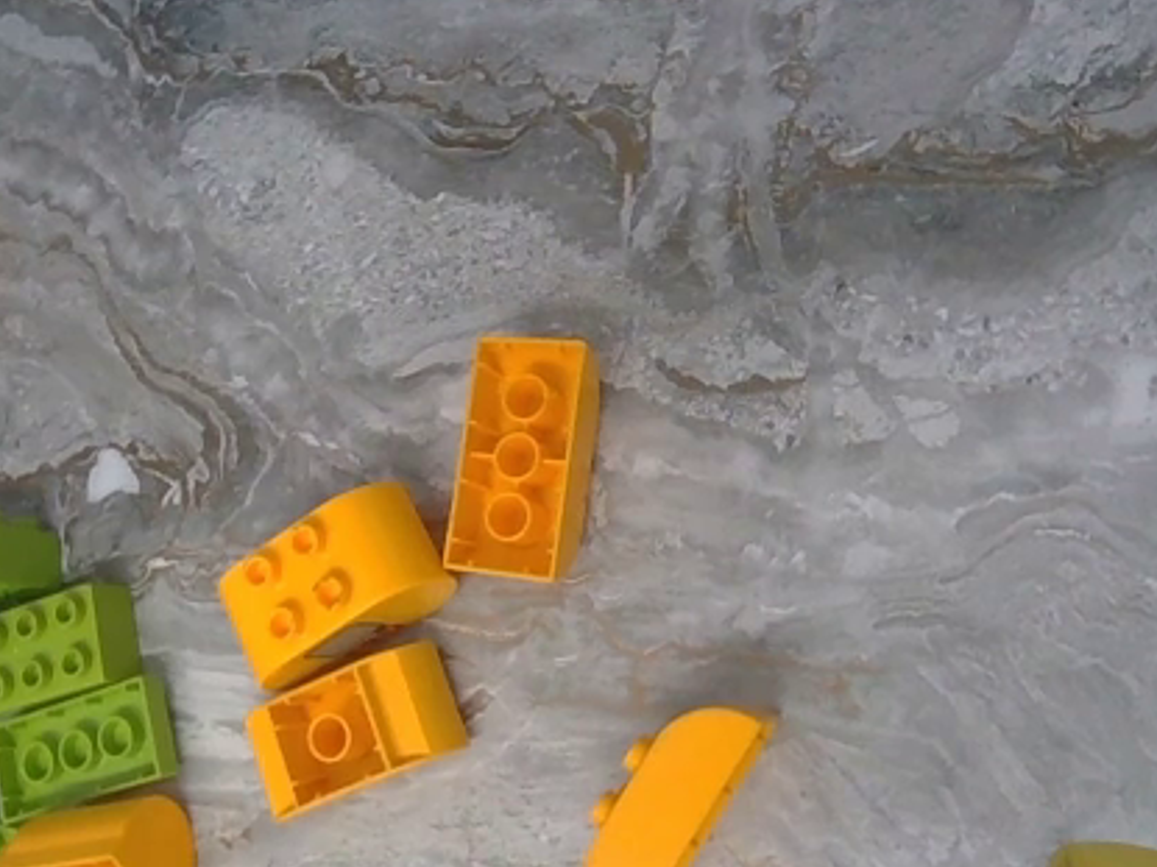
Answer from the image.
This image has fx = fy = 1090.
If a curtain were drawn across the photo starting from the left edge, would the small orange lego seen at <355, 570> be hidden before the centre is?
Yes
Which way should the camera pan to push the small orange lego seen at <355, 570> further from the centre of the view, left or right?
Right
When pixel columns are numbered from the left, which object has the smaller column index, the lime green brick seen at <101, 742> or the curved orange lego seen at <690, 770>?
The lime green brick
